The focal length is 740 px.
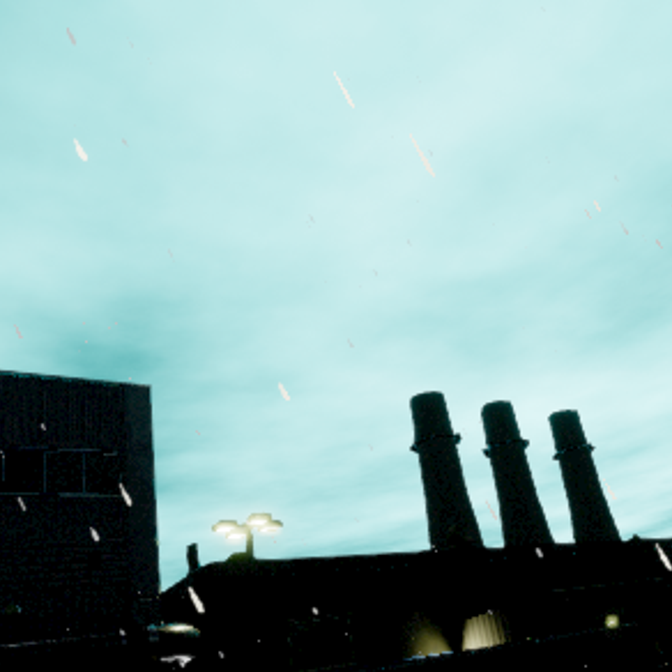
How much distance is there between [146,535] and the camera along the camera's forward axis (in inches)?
999

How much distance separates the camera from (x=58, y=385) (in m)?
26.7

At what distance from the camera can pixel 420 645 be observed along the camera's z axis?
40123 mm

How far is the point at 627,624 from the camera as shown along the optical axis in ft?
83.2

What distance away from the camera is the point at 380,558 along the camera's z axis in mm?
40784

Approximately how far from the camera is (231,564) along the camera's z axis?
120ft

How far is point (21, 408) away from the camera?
84.5 feet
